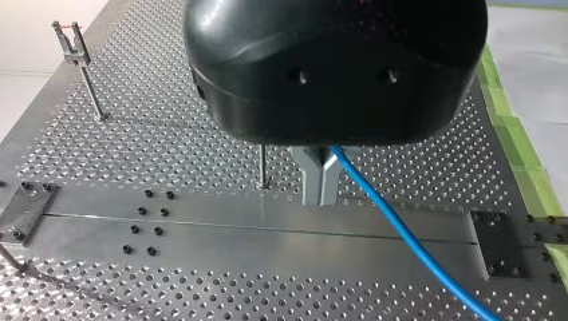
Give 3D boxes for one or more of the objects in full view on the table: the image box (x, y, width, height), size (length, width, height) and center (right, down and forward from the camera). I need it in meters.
1. metal post: [259, 144, 9, 45]; [0.016, 0.009, 0.066]; [-0.028, 0.011, 0.569] m

